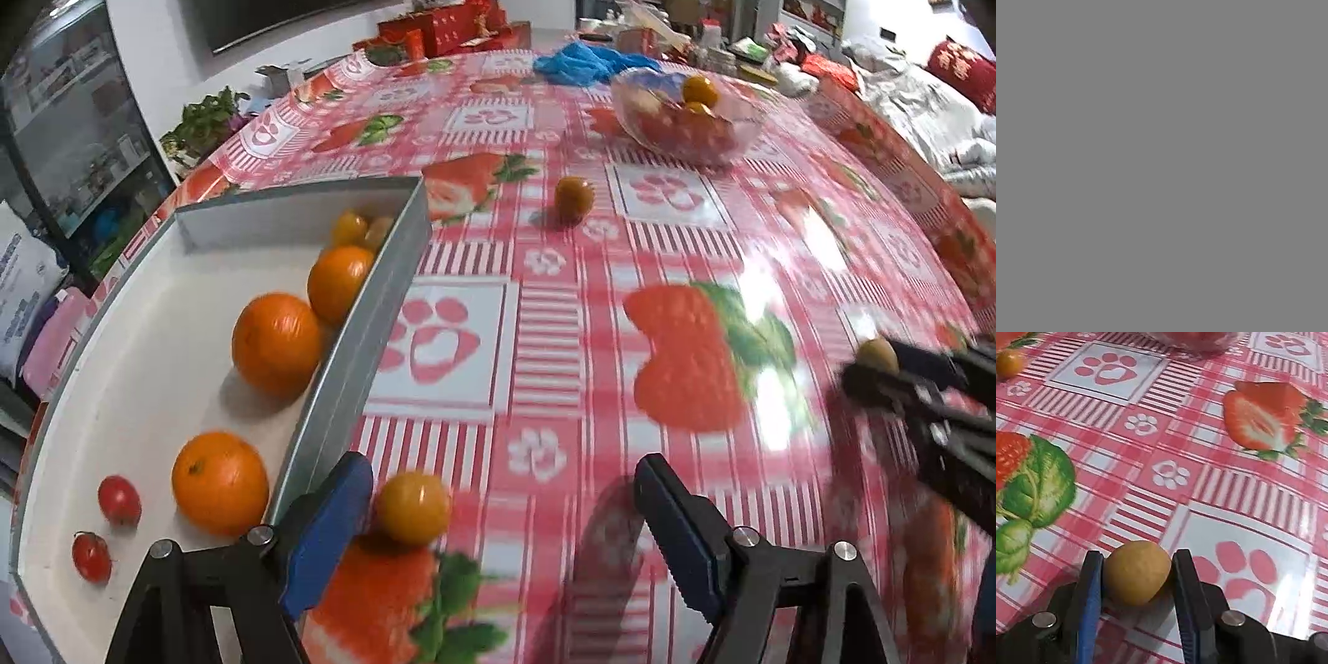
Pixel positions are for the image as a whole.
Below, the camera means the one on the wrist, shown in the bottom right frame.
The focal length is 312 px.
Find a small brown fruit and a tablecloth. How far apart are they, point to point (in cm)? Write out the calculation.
Small brown fruit: pixel (1138, 573), depth ≈ 10.7 cm
Tablecloth: pixel (1245, 501), depth ≈ 15.2 cm
Gap across the image ≈ 5.9 cm
Depth gap = 15.2 − 10.7 = 4.5 cm
Straight-line distance = √(gap across the image² + depth gap²) = √(5.9² + 4.5²) = 7.4 cm
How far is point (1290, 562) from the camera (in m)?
0.13
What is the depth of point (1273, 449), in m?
0.17
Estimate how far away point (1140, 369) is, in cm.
22.3
